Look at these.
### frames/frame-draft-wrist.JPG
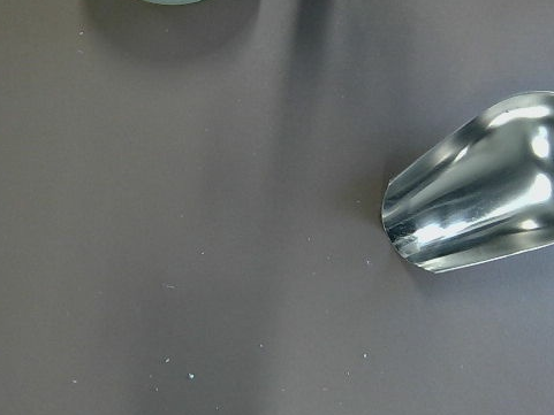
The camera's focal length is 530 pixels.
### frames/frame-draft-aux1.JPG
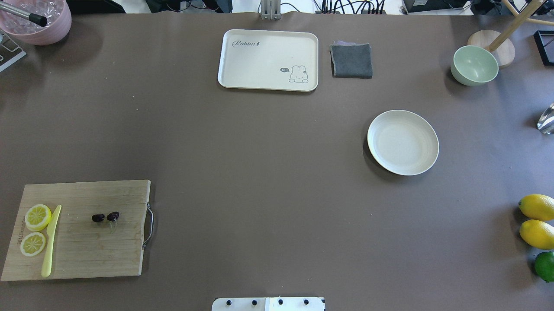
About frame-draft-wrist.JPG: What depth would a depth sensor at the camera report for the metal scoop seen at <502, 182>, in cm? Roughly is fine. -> 34 cm.
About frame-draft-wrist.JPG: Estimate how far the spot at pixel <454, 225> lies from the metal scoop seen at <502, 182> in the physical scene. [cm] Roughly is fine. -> 4 cm.
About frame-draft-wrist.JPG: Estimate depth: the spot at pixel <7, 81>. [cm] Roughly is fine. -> 39 cm.
